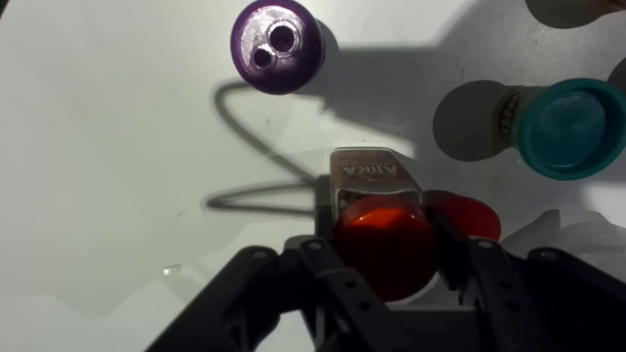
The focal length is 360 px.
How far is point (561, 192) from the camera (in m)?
0.242
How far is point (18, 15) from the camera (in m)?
0.228
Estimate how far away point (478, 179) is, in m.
0.242
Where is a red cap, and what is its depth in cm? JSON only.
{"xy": [385, 240], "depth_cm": 14.4}
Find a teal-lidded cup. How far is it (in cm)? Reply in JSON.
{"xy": [559, 120], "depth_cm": 18.1}
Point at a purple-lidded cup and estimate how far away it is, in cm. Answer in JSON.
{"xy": [277, 40], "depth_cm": 16.8}
